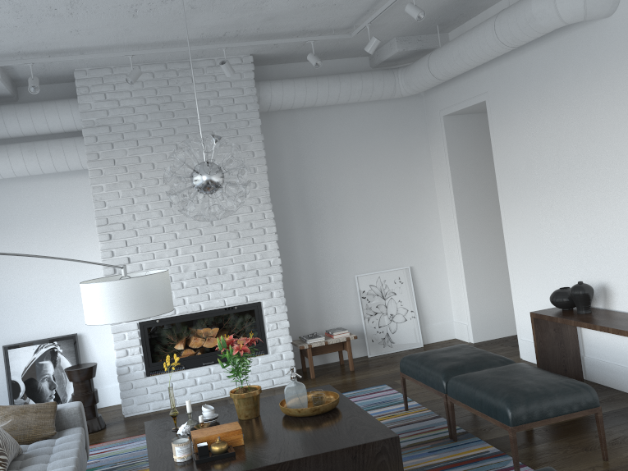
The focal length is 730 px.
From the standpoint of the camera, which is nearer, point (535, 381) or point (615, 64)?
point (535, 381)

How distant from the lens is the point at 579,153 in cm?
554

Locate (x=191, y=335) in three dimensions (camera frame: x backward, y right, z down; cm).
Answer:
(-687, -115, 94)

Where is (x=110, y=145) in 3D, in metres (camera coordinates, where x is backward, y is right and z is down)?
(-6.65, -1.87, -0.83)

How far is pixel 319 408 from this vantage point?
14.6 ft

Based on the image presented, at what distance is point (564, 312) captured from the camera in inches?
220

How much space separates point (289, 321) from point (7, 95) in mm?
3532

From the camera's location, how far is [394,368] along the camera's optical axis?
7.18 meters

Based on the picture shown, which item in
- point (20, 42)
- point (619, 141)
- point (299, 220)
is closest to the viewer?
point (619, 141)

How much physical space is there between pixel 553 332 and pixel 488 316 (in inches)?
81.2

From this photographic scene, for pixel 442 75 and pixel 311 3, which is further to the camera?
pixel 442 75

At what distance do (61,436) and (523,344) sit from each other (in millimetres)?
4094

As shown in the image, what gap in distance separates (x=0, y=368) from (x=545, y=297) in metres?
5.10

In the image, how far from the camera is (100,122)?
663 cm

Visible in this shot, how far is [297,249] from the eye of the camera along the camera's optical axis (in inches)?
304

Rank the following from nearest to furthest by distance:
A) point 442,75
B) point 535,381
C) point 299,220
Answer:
point 535,381 < point 442,75 < point 299,220

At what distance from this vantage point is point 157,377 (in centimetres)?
679

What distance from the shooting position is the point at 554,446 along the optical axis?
14.9 feet

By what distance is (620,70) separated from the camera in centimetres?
497

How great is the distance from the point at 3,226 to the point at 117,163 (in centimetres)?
135

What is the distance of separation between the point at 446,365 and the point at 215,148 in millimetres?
2167

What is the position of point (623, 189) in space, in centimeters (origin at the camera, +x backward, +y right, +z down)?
(-513, 218, -33)

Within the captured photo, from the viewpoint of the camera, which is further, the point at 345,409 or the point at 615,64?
the point at 615,64
